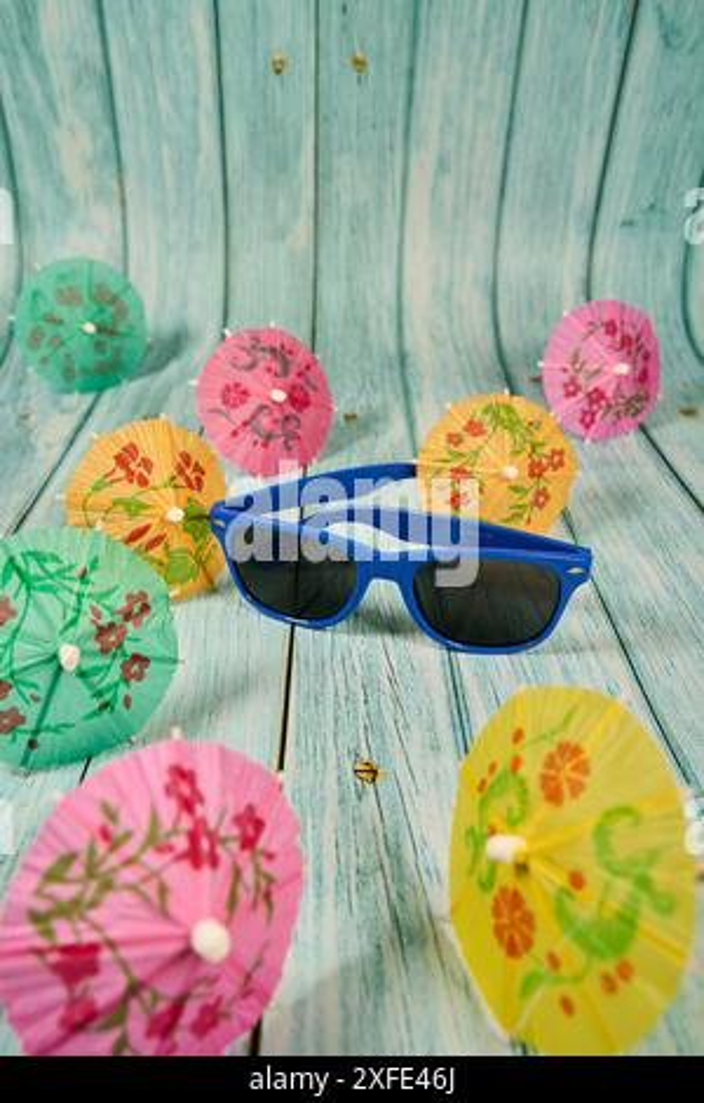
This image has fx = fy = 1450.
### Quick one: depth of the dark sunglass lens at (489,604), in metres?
0.579 m.

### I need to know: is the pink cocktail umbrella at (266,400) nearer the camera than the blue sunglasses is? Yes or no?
No.

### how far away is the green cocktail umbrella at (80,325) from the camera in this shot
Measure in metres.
0.780 m.

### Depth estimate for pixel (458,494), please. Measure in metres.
0.641 m.

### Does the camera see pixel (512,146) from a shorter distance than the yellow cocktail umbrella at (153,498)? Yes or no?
No.

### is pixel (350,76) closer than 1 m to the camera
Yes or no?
Yes.

